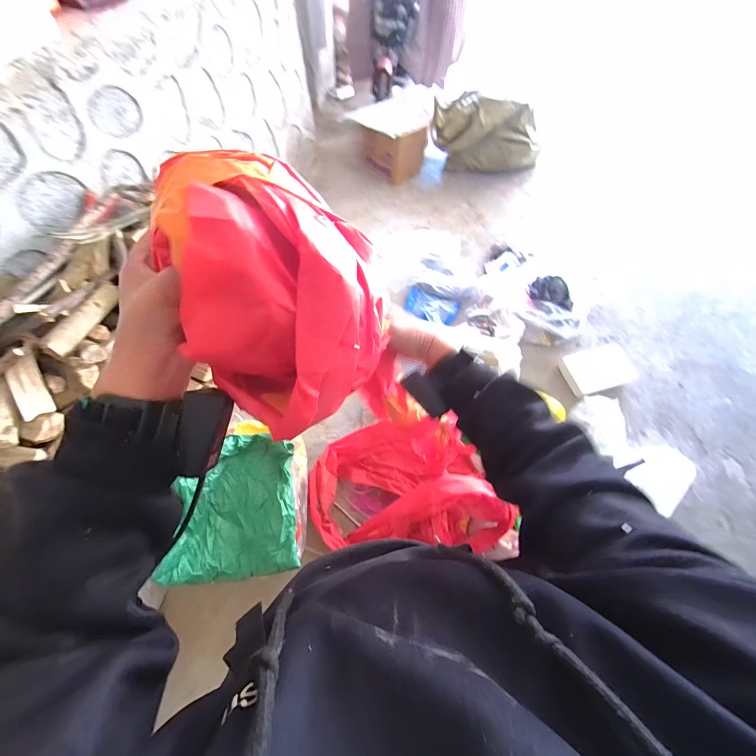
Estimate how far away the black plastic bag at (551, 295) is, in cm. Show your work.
Endpoints: (528, 289), (572, 302)
Real size ~ 24.5 cm
Size in pixels = sqrt((572 - 528)**2 + (302 - 289)**2) = 46 px
Focal length ~ 320 px
Distance from the camera = focal length * real size / size in pixels = 320 * 24.5 / 46 = 170.4 cm
